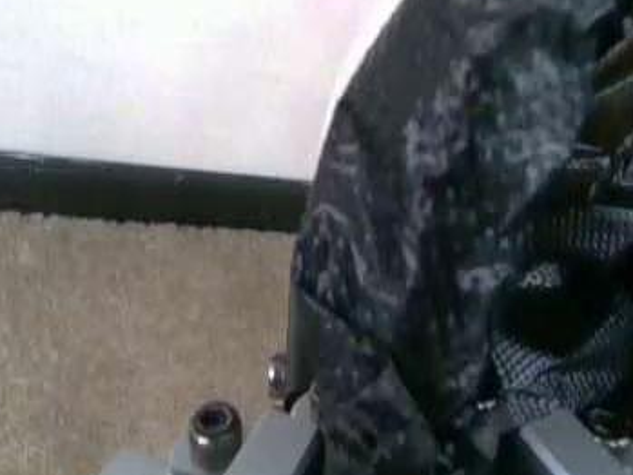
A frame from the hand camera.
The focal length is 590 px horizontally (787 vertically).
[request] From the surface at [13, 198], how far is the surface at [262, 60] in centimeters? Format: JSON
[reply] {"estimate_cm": 21.9}
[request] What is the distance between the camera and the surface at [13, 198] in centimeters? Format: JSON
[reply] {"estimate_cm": 46.4}
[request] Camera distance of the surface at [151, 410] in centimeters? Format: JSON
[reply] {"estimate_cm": 45.4}
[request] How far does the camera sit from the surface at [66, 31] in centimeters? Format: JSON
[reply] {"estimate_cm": 37.5}
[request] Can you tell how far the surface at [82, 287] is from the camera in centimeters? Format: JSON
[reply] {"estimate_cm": 47.3}
